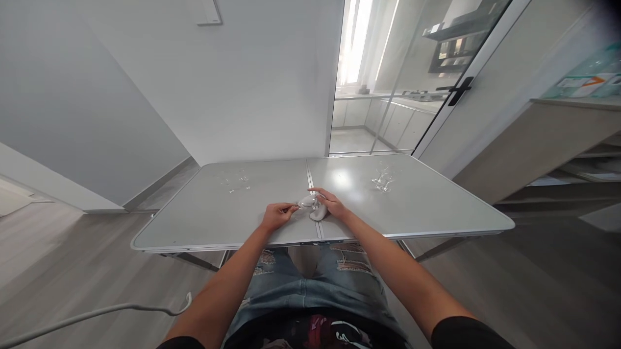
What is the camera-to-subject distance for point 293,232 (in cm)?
48.3

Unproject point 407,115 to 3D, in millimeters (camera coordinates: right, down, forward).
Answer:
(1175, -946, 1954)

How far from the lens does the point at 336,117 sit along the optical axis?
2.904 meters

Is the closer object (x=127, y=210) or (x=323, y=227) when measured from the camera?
(x=323, y=227)

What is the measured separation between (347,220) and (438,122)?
1.136 metres

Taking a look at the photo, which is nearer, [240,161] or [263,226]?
[263,226]

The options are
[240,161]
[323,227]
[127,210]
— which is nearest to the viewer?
[323,227]

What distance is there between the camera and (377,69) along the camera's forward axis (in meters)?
2.441

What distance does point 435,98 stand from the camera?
1909mm

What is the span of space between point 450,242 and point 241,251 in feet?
2.740

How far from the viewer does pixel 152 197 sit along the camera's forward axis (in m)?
1.647

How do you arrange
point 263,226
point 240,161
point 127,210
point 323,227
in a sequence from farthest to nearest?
point 127,210, point 240,161, point 323,227, point 263,226

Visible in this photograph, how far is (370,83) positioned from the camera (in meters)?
2.530

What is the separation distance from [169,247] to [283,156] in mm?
581

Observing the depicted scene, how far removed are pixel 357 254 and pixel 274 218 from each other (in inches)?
12.24

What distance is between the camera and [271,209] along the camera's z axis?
45.9 cm

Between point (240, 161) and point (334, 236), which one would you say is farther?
point (240, 161)

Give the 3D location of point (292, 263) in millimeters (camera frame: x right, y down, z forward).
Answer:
(-65, 423, 534)

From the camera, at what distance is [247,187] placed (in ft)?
2.168

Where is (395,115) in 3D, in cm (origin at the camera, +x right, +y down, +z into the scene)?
(112.0, -104.6, 211.8)

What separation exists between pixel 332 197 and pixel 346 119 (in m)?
2.915

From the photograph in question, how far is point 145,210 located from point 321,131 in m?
1.949

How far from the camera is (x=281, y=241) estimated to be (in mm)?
455
